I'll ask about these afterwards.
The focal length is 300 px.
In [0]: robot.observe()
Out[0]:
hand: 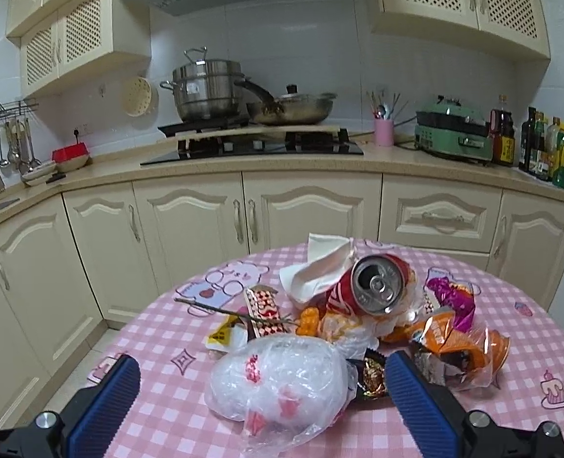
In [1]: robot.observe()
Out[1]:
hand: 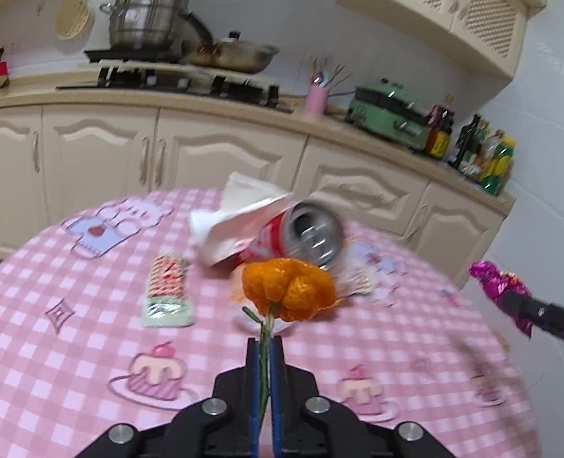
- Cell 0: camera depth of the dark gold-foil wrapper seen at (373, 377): 21.7 cm
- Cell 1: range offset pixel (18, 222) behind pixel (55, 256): 58.5 cm
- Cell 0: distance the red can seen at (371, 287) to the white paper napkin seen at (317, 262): 7.2 cm
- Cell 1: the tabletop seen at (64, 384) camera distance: 12.8 cm
